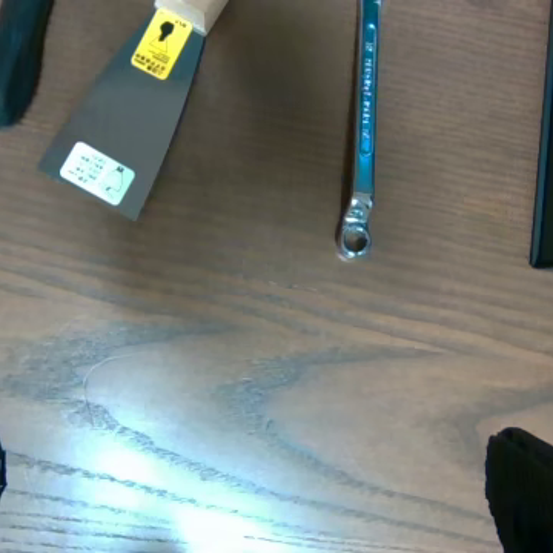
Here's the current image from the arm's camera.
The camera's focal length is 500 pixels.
Question: In the wrist cam view, is the putty knife located at (108,151) up or down from where the gripper points, and by how much? A rough figure will do. Tell me briefly.
Answer: 1 inch up.

Question: Going 8 inches along the direction the fingers point: short of the putty knife located at (108,151) still?
Answer: no

Question: What's the horizontal offset of the wrench from the tool tip in this view? A rough figure will do. Tell me briefly.
Answer: Roughly 2 inches right.

